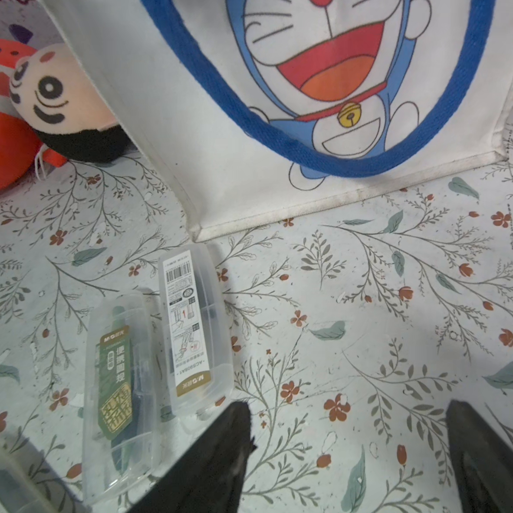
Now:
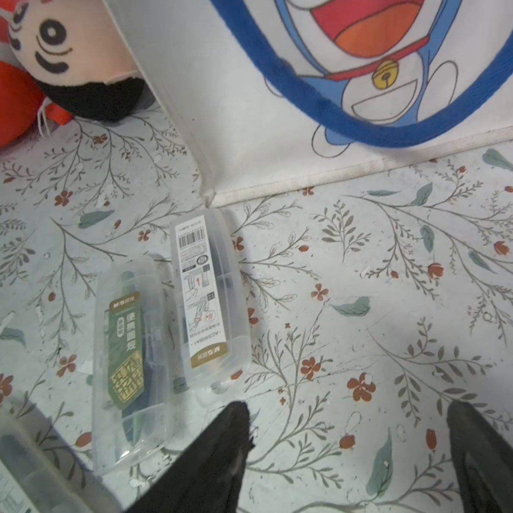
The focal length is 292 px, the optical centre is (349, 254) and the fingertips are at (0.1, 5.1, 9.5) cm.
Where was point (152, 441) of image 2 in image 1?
[140, 468]
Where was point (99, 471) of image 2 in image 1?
[89, 501]
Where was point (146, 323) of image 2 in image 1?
[135, 355]
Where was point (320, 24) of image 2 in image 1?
[286, 76]
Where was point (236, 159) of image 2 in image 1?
[219, 195]
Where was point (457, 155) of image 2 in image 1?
[425, 184]
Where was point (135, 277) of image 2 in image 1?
[125, 312]
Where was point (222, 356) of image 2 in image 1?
[206, 384]
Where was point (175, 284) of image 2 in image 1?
[162, 316]
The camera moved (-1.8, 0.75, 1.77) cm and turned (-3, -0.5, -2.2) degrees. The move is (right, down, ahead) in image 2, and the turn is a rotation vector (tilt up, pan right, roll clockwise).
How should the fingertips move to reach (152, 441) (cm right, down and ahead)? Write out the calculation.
Match in image 1: (140, 468)
Lens distortion: small
Without the rotation = (140, 468) rotated by (3, 0.5, 2.2) degrees = (144, 436)
Parallax in x = 144 - 152 = -8 px, too small to triangulate
Estimated depth: about 17.3 cm
Right of the camera: about -11.7 cm
Down from the camera: about 10.4 cm
From the fingertips = (right, down, depth) - fingertips = (-11.7, 10.4, 17.3) - (0.1, 5.1, 9.5) = (-11.8, 5.3, 7.8) cm
Would the fingertips close on that exact spot? no
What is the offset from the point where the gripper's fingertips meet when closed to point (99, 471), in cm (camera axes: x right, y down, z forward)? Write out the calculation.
Match in image 1: (89, 501)
Lens distortion: small
Without the rotation = (89, 501) rotated by (3, 0.5, 2.2) degrees = (95, 465)
Parallax in y = 465 - 471 = -6 px, too small to triangulate
Estimated depth: about 16.6 cm
Right of the camera: about -14.3 cm
Down from the camera: about 11.6 cm
From the fingertips = (right, down, depth) - fingertips = (-14.3, 11.6, 16.6) - (0.1, 5.1, 9.5) = (-14.4, 6.5, 7.1) cm
Would the fingertips close on that exact spot? no
